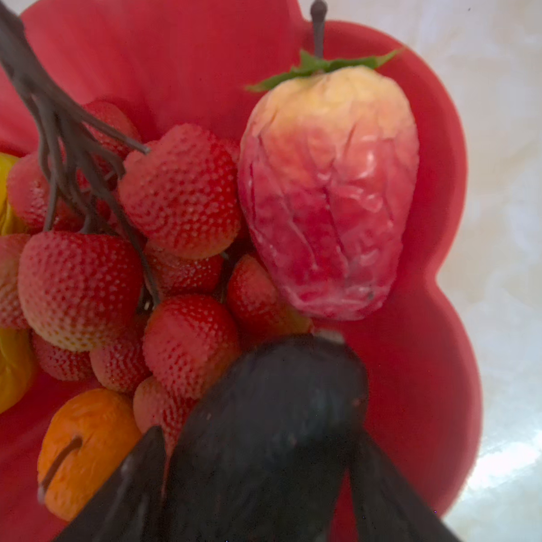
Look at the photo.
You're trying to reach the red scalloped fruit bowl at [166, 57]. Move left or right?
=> left
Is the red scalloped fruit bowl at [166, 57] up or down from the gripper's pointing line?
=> up
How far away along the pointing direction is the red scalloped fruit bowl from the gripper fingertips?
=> roughly 104mm
